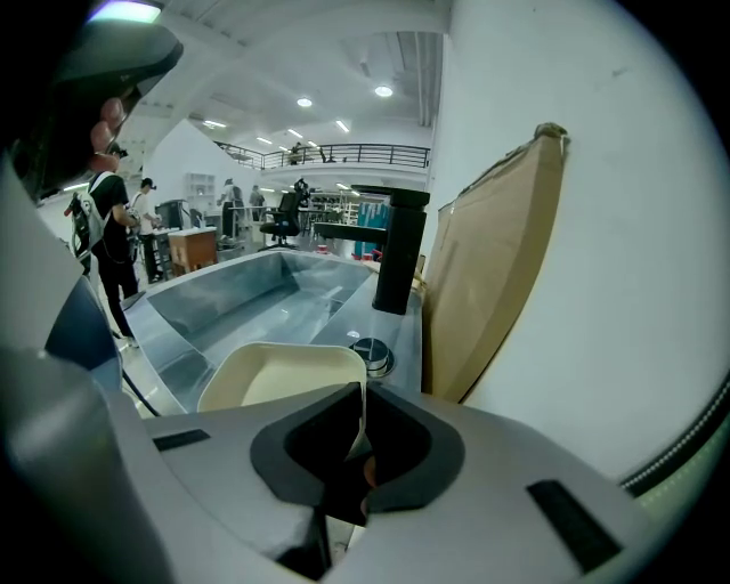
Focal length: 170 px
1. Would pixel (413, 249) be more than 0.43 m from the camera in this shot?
No
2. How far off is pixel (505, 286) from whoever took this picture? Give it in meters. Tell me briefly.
Along the camera's viewing axis, pixel (505, 286) is 0.08 m out.
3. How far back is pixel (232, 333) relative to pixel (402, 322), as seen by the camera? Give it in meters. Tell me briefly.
Compared with pixel (402, 322), pixel (232, 333) is farther from the lens by 0.09 m.
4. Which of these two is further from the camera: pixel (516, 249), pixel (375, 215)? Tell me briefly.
Looking at pixel (516, 249) and pixel (375, 215), the one further back is pixel (375, 215).
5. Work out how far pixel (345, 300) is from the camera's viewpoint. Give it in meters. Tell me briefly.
The camera sees pixel (345, 300) at a depth of 0.53 m.
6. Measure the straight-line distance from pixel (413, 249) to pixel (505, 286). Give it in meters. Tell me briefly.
The distance separating pixel (413, 249) and pixel (505, 286) is roughly 0.14 m.
